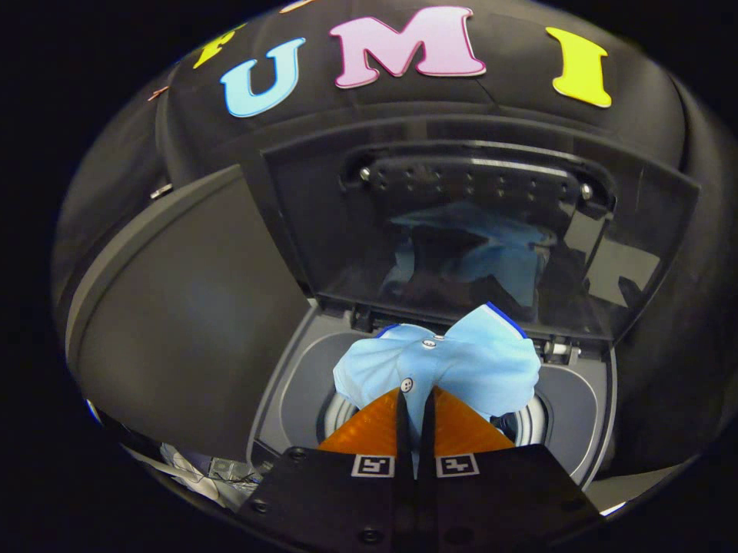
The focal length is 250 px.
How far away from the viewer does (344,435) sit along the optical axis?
91 millimetres

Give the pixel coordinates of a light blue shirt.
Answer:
(451,365)

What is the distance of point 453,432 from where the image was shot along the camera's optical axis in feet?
0.279

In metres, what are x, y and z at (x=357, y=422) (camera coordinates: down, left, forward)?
(0.083, 0.010, 0.103)

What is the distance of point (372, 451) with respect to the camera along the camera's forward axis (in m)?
0.077

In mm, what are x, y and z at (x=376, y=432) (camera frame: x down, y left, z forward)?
(82, 1, 93)

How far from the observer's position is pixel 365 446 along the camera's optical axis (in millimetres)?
81

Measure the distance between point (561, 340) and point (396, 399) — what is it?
0.240 m

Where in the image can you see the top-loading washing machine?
(305, 384)

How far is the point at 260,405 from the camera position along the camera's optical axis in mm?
277

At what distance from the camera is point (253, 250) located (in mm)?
272

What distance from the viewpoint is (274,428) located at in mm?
255

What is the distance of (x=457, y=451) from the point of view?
0.225ft

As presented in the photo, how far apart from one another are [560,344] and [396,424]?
0.842 ft
